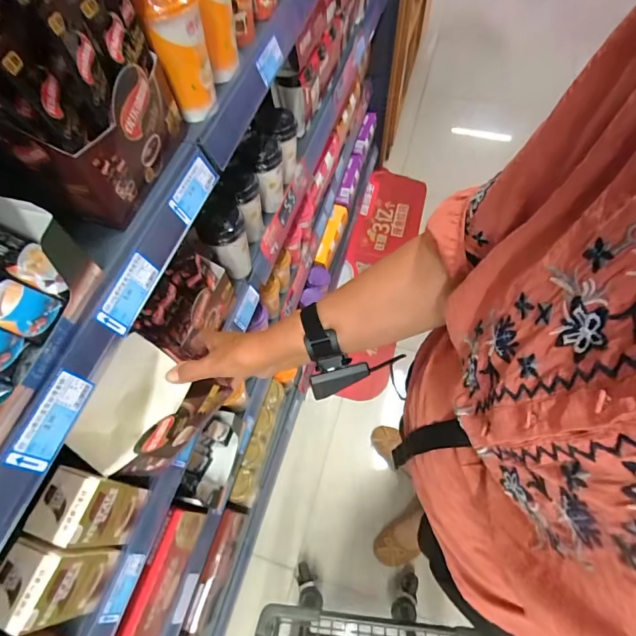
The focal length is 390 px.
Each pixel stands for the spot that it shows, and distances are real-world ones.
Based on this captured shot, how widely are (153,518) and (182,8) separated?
66.4cm

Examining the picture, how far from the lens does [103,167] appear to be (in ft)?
1.19

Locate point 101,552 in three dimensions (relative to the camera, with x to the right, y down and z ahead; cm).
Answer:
(-27.1, 29.2, 47.5)

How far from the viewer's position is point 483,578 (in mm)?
340

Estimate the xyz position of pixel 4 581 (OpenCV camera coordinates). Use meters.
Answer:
(-0.322, 0.270, 0.387)

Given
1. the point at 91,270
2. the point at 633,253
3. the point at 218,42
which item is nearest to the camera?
the point at 633,253

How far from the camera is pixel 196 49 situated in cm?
43.8

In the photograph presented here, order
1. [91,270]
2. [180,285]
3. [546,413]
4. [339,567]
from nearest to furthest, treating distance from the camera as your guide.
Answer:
1. [546,413]
2. [91,270]
3. [180,285]
4. [339,567]

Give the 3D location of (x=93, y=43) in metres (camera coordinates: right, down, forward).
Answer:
(-0.191, -0.233, 0.325)

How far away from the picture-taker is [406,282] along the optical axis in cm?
37.8

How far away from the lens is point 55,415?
13.29 inches

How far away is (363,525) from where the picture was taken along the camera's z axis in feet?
4.14

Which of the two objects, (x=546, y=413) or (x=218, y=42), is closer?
(x=546, y=413)

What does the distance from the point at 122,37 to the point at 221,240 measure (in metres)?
0.30

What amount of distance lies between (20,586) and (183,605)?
19.06 inches

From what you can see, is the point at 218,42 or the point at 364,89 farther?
the point at 364,89

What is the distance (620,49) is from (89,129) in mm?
388

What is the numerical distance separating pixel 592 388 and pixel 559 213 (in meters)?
0.10

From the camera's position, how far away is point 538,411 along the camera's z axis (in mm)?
215

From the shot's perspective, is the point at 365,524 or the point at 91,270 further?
the point at 365,524

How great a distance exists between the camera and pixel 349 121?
4.405 feet

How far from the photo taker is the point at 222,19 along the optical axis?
489mm

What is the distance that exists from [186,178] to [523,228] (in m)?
0.37
